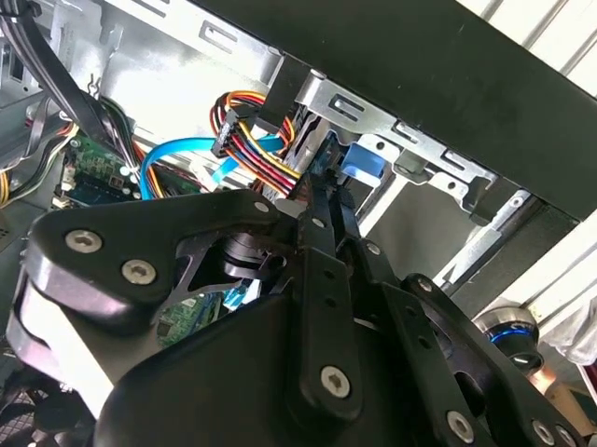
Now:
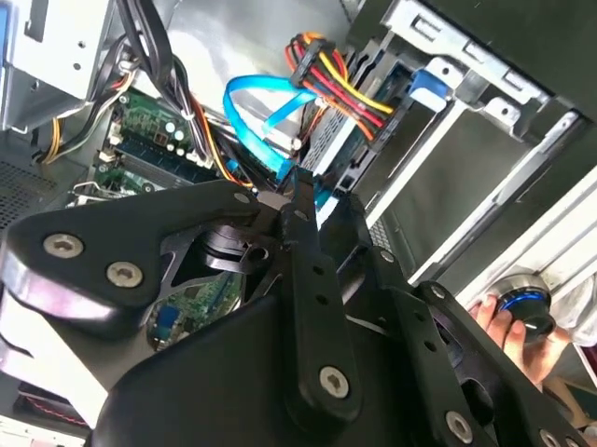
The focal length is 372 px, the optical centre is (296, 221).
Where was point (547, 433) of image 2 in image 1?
on the gripper
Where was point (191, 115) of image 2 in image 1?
[135, 167]
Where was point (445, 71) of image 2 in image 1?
[380, 145]
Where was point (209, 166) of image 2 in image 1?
hidden
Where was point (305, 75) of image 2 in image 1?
[227, 145]
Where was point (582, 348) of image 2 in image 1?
[583, 366]
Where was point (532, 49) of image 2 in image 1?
[468, 131]
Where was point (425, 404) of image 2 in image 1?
on the gripper
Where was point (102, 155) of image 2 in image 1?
[55, 200]
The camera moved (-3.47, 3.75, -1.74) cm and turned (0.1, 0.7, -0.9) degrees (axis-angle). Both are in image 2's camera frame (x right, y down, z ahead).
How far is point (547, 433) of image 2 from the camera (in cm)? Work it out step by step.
In image 1: it moves with the camera, so can't triangulate
Depth ≈ 7.7 cm
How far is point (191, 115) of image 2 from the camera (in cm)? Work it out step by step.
In image 1: (135, 167)
Lens distortion: small
With the camera's turn undone = (135, 167) rotated by (-0.1, -0.7, 0.9) degrees = (130, 165)
Disparity in x = 130 - 191 = -61 px
Pixels from centre = 130 - 296 = -166 px
Depth = (focal length * move right - pixels from centre * move ahead) / disparity = (372 * (-3.47) - (-166) * (-1.74)) / (-61) = (-1290.84 - 288.84) / (-61) = -1579.68 / (-61) = 25.9 cm
